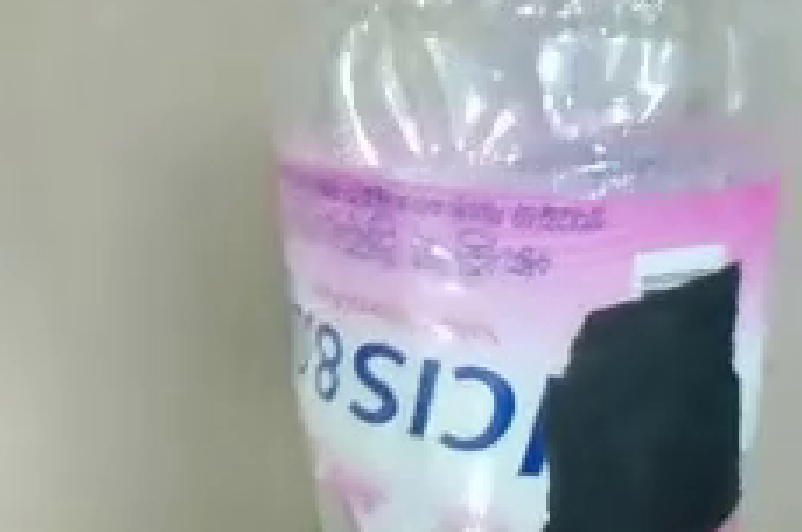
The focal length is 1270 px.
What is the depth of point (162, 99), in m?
0.16
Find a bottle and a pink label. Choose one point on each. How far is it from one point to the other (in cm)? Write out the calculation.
Bottle: at (527, 152), depth ≈ 10.5 cm
Pink label: at (443, 299), depth ≈ 10.8 cm
Gap in the image plane ≈ 1.4 cm
Depth gap = 10.8 - 10.5 = 0.3 cm
Straight-line distance = sqrt(gap in the image plane^2 + depth gap^2) = sqrt(1.4^2 + 0.3^2) = 1.4 cm
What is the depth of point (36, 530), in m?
0.17
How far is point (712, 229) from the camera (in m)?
0.11
